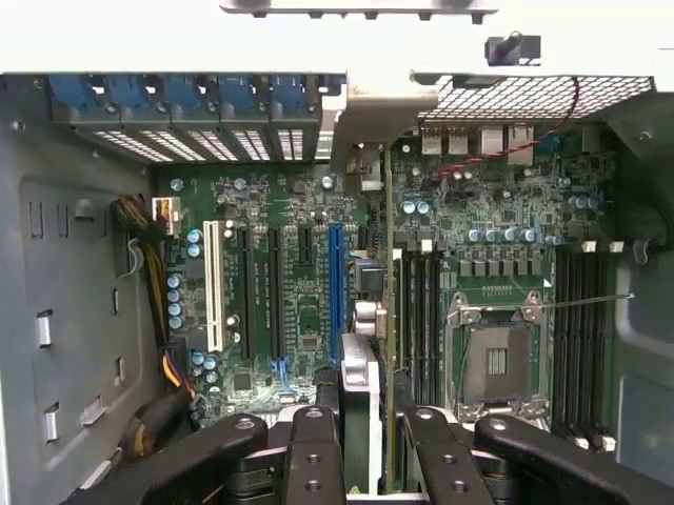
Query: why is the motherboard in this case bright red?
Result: It isn't red, the motherboard is green.
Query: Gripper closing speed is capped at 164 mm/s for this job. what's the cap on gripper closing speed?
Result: It's capped at 164 mm/s.
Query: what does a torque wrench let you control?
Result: How tightly a fastener is turned
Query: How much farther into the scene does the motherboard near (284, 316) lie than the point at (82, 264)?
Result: about 9.6 centimetres
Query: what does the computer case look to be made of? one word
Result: Metal
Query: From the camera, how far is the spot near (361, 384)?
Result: about 12.4 centimetres
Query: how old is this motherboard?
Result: Can't tell from the photo.
